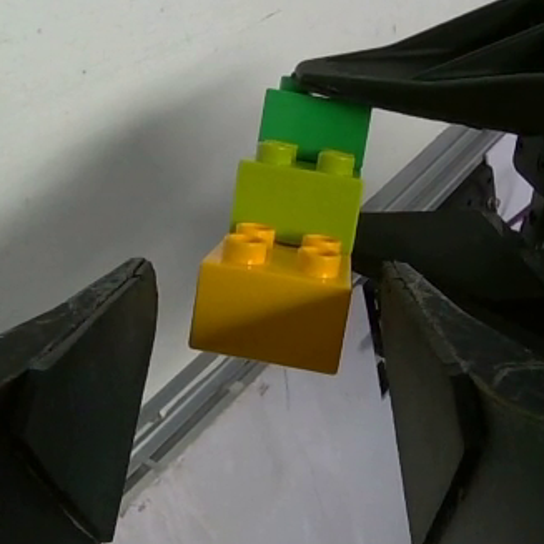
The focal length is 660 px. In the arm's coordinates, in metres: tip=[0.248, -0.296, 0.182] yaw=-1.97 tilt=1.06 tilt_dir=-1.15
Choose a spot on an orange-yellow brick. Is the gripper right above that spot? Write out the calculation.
Orange-yellow brick: pixel (278, 298)
Spot straight below the gripper: (266, 276)
Offset right in the picture ≈ -0.011 m
Offset up in the picture ≈ 0.001 m
Picture right, in the arm's axes = (cos(yaw), sin(yaw)) = (cos(-1.97), sin(-1.97)) = (-0.389, -0.921)
Picture up, in the arm's axes = (-sin(yaw), cos(yaw)) = (0.921, -0.389)
Move = offset right × picture right + offset up × picture up = -0.011 × (-0.389, -0.921) + 0.001 × (0.921, -0.389) = (0.005, 0.010) m
New position = tip + move = (0.248, -0.296) + (0.005, 0.010) = (0.253, -0.286) m
Distance to move = √(0.005² + 0.010²) = 0.011 m
Lined up (within 0.02 m)? 0.011 < 0.02, so yes
